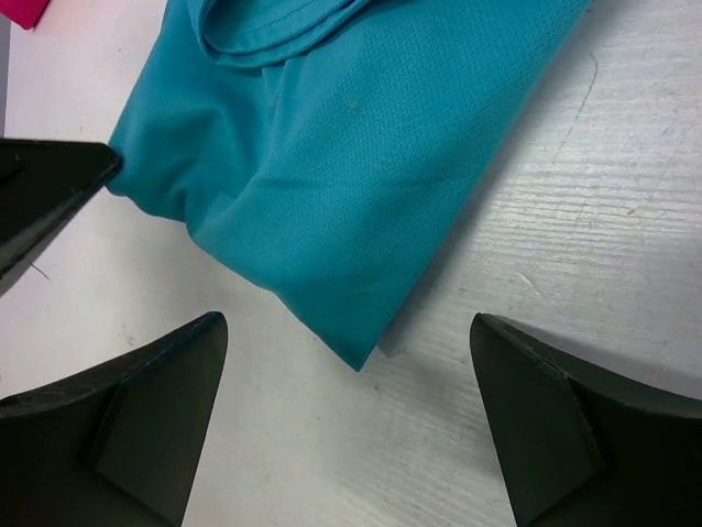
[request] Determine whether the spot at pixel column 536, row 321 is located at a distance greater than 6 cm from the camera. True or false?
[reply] True.
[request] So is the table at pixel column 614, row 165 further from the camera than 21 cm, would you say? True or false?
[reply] False.
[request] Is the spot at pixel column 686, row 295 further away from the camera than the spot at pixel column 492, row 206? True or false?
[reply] False.
